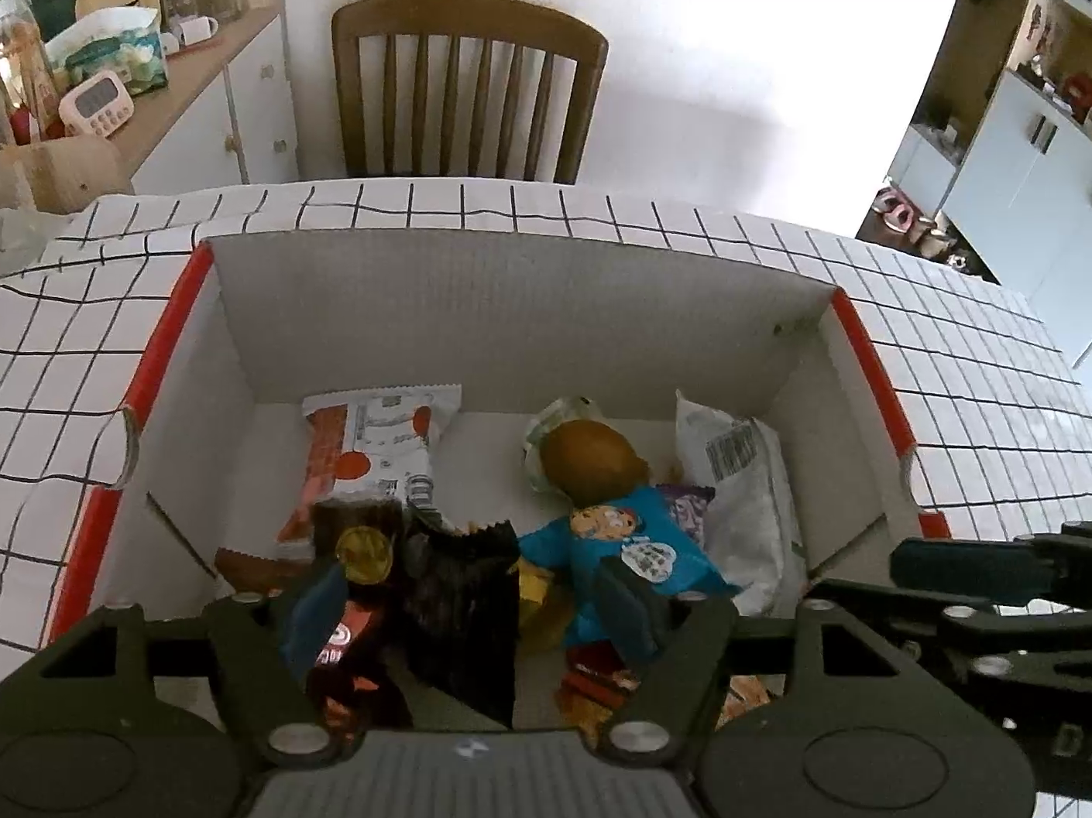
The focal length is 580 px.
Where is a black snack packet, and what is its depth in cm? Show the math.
Location: (469, 610)
Endpoints: (402, 614), (518, 620)
Apparent span = √((518 - 402)² + (620 - 614)²) = 116 px
Physical span ≈ 3.7 cm
Depth = focal length × physical span / apparent span = 580 × 3.7 / 116 = 18.5 cm
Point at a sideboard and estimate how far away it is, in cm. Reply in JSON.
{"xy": [206, 92], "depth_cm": 52.6}
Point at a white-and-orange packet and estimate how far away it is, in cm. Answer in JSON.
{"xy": [376, 448], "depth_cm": 23.3}
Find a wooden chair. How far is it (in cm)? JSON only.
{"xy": [468, 17], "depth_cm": 75.2}
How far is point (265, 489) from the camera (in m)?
0.258
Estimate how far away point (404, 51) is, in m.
0.818
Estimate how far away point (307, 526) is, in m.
0.203
